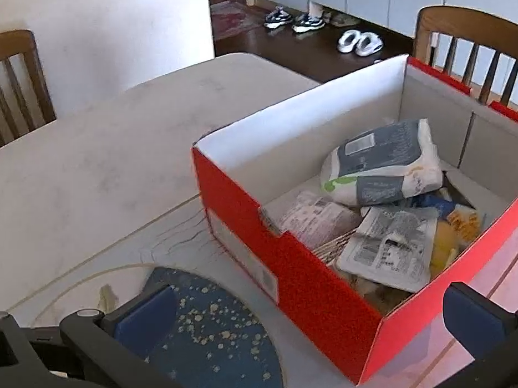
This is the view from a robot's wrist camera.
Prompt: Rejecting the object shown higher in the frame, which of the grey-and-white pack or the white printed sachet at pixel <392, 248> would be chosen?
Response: The white printed sachet.

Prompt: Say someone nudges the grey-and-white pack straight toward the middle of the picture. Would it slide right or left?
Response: Left.

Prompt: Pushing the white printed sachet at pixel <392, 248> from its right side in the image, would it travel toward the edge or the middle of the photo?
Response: The middle.

